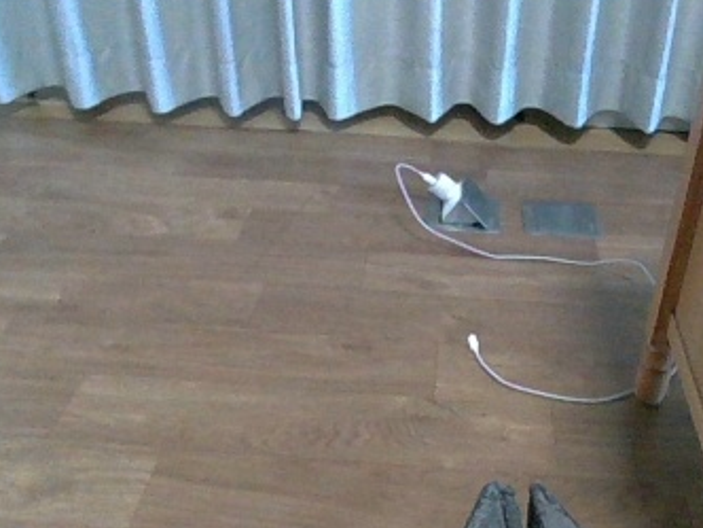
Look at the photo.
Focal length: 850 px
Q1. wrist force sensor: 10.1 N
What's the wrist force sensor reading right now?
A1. The wrist force sensor reads 10.1 N.

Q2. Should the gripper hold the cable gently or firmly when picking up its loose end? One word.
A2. Gently

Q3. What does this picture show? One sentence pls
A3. It shows a white charger and cable on a wooden-looking floor, with a curtain behind and part of some wooden furniture on the right.

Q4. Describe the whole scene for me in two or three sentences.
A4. A wood-look floor runs up to a pale, pleated curtain at the back. A white charger is plugged into an open floor outlet next to a flat metal plate, and its cable trails off toward a piece of wooden furniture on the right. The cable's loose end lies on the floor, and the tips of a dark gripper show at the bottom edge.

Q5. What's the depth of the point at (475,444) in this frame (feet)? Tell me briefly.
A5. About 3.0 ft.

